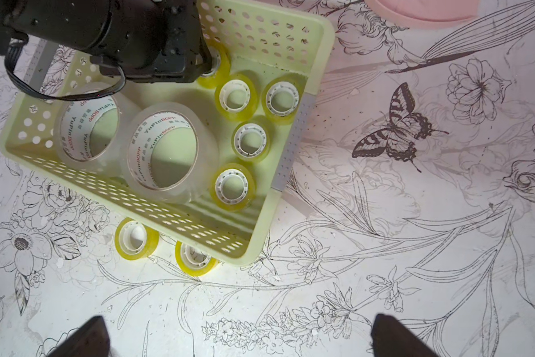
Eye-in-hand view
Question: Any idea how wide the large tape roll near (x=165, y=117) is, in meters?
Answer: 0.103 m

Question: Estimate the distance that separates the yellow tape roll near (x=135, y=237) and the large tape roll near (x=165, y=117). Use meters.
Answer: 0.138 m

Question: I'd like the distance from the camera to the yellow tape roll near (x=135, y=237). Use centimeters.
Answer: 33.3 cm

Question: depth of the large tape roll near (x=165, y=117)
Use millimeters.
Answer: 311 mm

